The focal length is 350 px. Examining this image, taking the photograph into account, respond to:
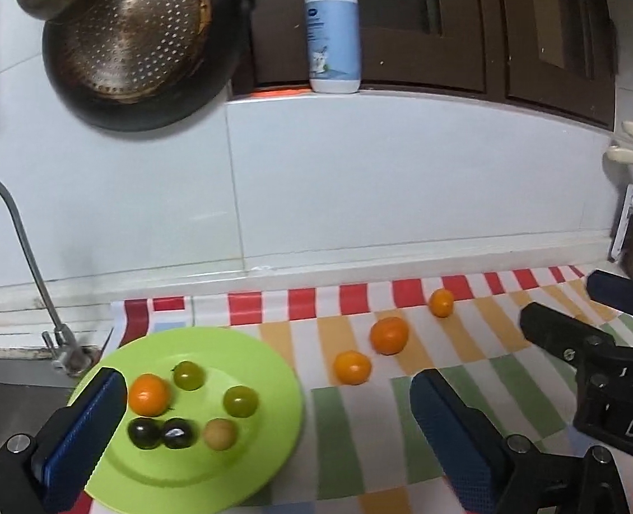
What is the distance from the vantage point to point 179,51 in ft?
0.845

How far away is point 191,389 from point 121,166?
25.4cm

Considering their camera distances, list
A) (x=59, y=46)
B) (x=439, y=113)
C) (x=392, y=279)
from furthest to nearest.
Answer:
(x=392, y=279), (x=439, y=113), (x=59, y=46)

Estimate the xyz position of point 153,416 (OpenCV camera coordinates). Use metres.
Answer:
(-0.139, 0.140, 0.254)

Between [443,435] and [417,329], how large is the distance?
314 millimetres

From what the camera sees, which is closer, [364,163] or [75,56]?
[75,56]

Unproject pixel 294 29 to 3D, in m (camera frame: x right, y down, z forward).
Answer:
(-0.017, -0.282, 0.361)

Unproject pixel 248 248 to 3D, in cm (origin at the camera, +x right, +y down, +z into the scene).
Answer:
(-8.1, -1.0, 41.0)

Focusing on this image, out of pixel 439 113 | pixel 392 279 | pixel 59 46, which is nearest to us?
pixel 59 46

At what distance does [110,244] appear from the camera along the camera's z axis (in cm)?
37.0

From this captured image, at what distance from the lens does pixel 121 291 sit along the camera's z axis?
385 millimetres

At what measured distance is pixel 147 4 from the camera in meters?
0.226

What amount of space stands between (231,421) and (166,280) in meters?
0.219

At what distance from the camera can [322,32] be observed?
0.320m

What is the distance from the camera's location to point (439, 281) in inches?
17.76

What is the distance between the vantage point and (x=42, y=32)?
0.716ft

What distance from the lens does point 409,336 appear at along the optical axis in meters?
0.373

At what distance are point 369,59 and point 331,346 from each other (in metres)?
0.359

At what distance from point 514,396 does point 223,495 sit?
0.280 m

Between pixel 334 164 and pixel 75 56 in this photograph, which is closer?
pixel 75 56

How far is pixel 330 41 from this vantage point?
0.323 m

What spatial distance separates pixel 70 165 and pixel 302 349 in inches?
13.47

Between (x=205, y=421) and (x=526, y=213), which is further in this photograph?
(x=526, y=213)
